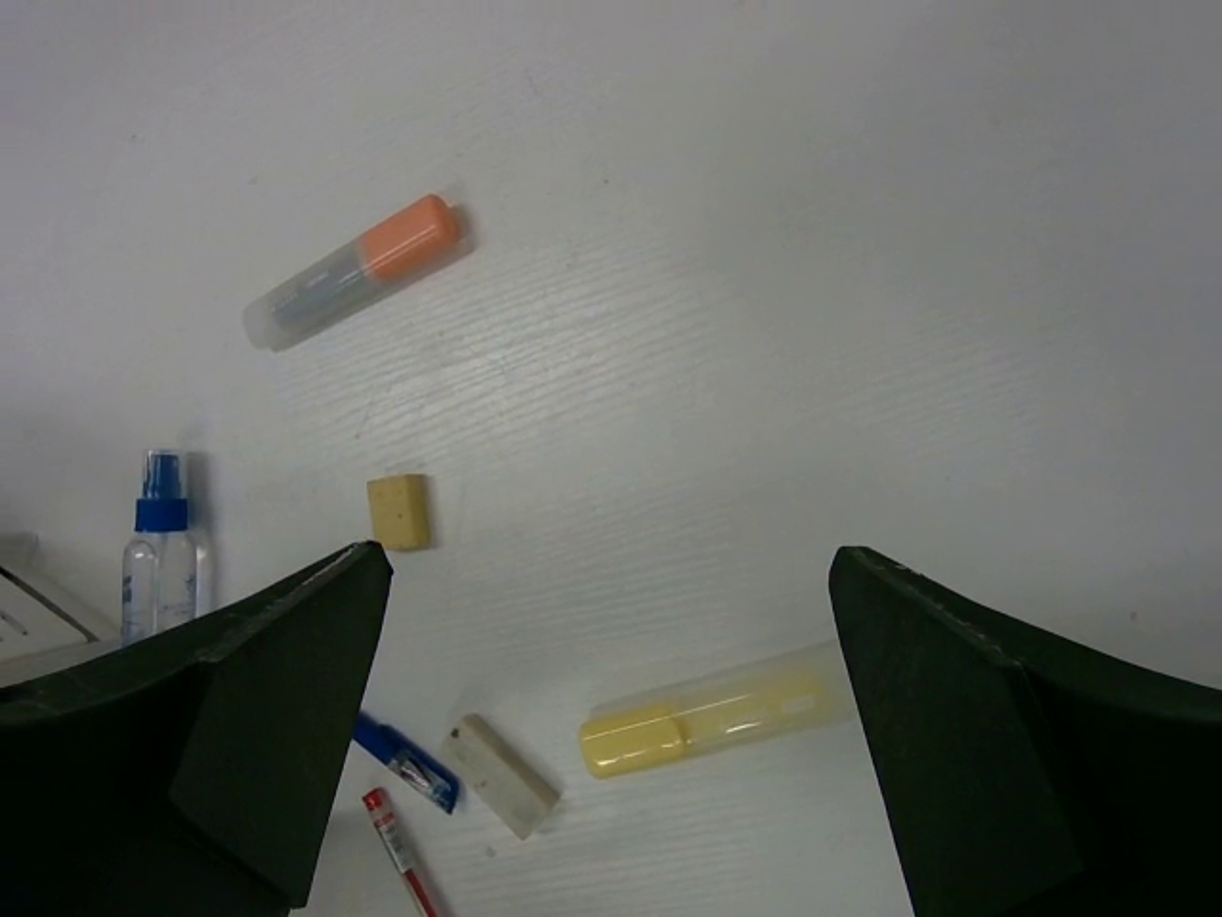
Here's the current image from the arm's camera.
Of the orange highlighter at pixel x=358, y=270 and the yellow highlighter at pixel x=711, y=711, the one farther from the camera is the orange highlighter.
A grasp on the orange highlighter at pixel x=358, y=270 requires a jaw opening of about 2.7 cm.
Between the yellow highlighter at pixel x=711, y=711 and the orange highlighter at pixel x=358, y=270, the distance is 24.0 cm.
